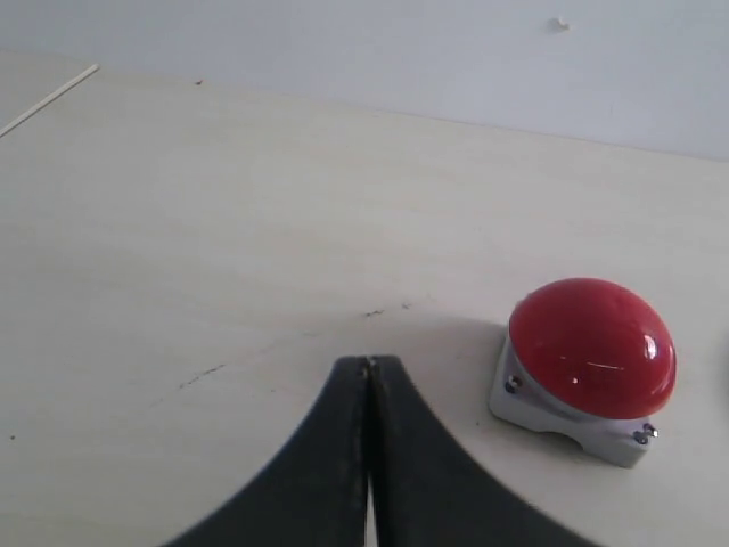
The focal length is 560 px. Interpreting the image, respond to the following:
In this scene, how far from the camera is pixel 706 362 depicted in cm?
38.4

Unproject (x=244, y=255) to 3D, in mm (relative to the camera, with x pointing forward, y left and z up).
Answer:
(420, 88, -6)

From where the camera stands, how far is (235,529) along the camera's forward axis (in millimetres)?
60

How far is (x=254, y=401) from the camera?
12.36 inches

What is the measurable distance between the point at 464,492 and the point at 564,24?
2.098 feet

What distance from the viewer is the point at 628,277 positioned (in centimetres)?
45.5

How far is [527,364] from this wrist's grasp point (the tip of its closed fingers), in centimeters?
19.3

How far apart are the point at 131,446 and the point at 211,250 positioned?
16.8cm

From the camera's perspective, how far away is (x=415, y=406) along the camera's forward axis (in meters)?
0.093

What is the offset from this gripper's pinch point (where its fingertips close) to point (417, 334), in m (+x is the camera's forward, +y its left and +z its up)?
(0.253, -0.035, -0.026)

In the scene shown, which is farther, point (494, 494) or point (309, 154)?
point (309, 154)

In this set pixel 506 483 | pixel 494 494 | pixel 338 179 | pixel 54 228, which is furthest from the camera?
pixel 338 179

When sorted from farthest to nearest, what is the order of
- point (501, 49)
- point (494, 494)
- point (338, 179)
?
point (501, 49) → point (338, 179) → point (494, 494)

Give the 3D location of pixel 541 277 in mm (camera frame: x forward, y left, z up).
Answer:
(441, -141, -23)

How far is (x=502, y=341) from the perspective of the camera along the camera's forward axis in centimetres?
37.7

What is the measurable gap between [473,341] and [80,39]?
0.597m

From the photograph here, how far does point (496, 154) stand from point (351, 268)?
10.98 inches

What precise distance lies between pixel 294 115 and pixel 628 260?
37.9cm

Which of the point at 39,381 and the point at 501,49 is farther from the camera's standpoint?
the point at 501,49

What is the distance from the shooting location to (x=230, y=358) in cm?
33.7

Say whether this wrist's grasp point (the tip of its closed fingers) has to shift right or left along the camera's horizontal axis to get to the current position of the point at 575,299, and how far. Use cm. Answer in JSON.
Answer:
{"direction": "right", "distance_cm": 10.9}

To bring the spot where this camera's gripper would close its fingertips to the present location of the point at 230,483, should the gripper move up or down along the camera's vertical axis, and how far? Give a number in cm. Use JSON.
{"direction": "down", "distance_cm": 8.2}

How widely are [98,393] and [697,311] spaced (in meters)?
0.416

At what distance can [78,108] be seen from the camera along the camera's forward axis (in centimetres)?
58.6

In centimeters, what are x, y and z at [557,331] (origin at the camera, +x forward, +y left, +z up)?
(28.4, -9.9, -4.2)

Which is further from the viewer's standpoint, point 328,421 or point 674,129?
point 674,129

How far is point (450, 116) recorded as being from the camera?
0.684 meters
